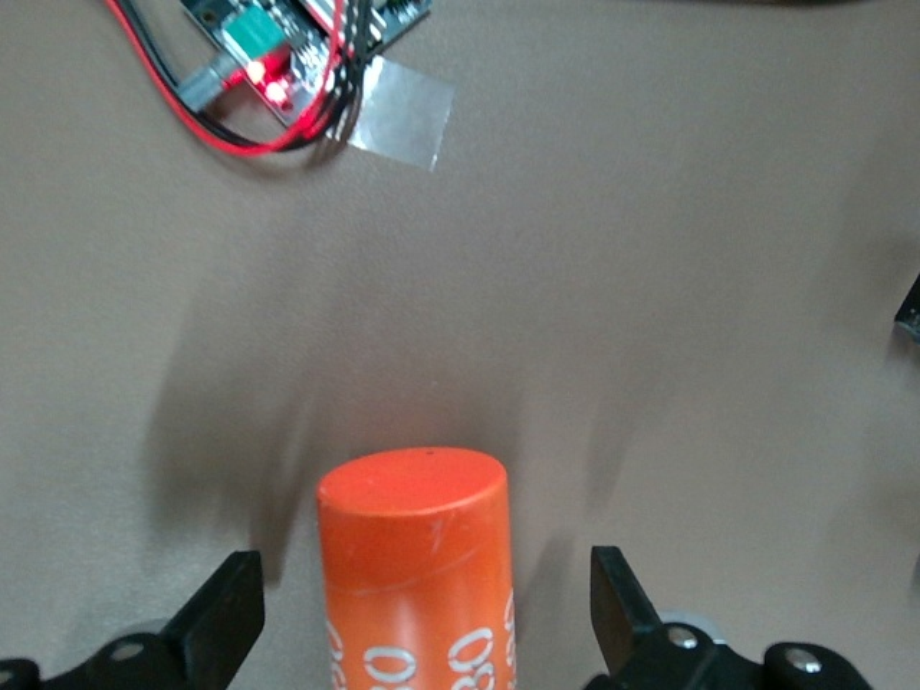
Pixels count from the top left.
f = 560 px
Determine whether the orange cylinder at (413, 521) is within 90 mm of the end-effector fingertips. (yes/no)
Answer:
yes
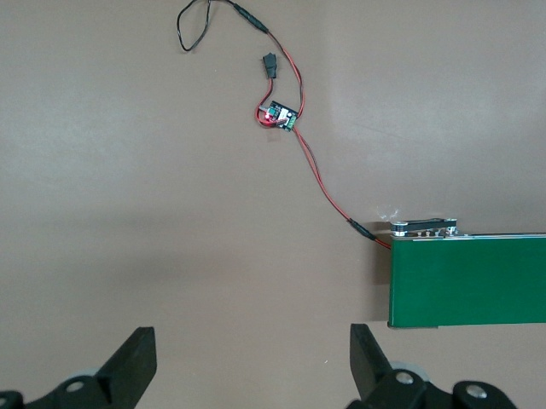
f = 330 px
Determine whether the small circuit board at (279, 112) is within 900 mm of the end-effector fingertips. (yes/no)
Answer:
yes
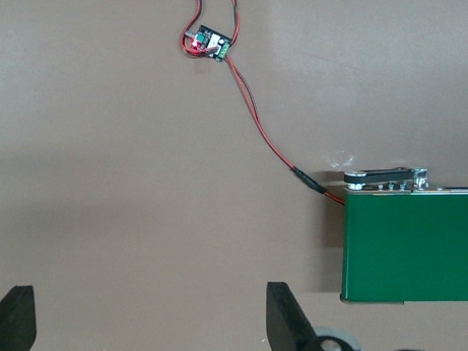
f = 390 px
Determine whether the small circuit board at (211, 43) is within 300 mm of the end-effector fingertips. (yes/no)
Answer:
no
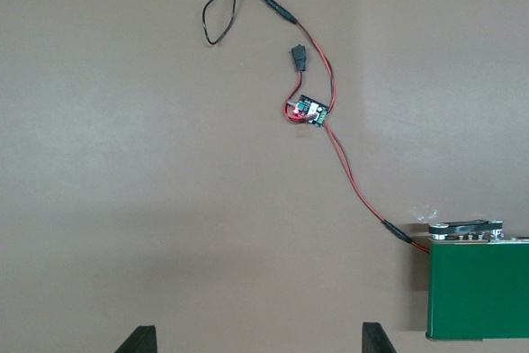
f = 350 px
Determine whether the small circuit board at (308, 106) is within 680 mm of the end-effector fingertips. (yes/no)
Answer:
yes
